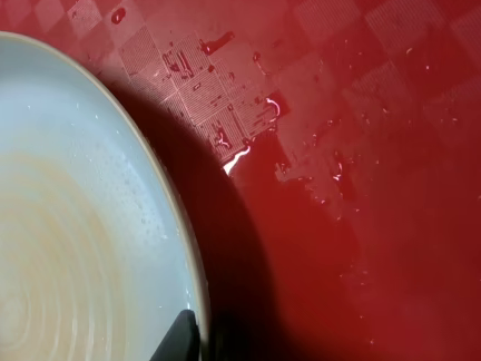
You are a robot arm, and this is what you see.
**Question:** is there a streaked plate here
**Answer:** yes

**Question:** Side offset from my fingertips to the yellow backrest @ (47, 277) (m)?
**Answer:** This photo doesn't show any yellow backrest.

